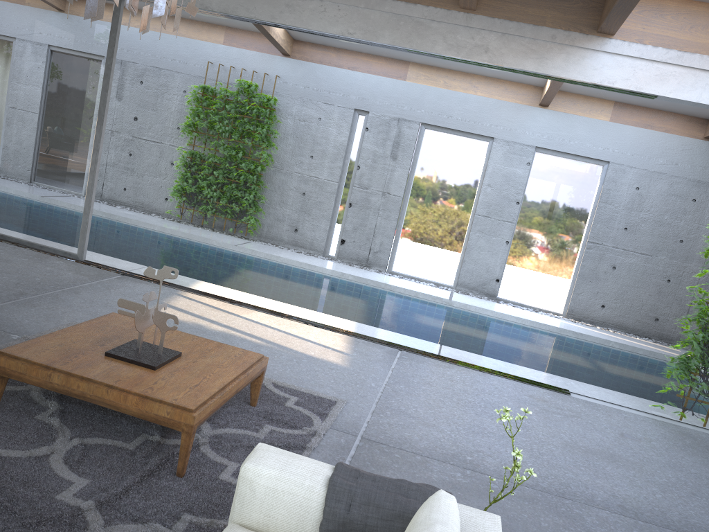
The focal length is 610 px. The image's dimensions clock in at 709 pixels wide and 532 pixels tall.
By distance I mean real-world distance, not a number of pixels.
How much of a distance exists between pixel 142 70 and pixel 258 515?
994 centimetres

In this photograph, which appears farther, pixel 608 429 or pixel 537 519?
pixel 608 429

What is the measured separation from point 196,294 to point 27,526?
401cm

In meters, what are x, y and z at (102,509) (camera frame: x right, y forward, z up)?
(-1.05, 2.55, -1.01)

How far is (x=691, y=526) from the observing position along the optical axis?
360 cm

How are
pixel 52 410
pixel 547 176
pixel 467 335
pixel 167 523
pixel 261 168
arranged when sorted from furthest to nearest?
pixel 261 168 → pixel 547 176 → pixel 467 335 → pixel 52 410 → pixel 167 523

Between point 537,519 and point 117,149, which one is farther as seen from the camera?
point 117,149

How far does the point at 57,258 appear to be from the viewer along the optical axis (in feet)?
21.2

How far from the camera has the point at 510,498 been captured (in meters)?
3.45

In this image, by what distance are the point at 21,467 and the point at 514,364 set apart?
16.3ft

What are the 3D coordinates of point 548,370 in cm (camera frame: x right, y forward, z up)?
(209, 661, -112)

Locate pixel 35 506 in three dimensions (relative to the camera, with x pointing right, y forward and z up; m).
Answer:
(-1.29, 2.48, -0.97)

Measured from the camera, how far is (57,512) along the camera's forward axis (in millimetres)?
2438

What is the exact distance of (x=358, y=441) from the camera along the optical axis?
376 cm

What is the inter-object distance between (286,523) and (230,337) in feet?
10.2

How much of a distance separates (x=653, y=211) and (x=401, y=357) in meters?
5.66

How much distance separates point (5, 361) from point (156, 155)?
8218 millimetres

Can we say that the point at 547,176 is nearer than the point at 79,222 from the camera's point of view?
No

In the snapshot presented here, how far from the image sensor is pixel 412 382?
5.05 meters

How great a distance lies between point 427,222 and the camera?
9990mm

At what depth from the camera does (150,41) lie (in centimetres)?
1046

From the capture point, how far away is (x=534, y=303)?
9.81 m

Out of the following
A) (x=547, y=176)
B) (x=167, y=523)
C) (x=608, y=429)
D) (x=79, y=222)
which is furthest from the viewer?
(x=547, y=176)
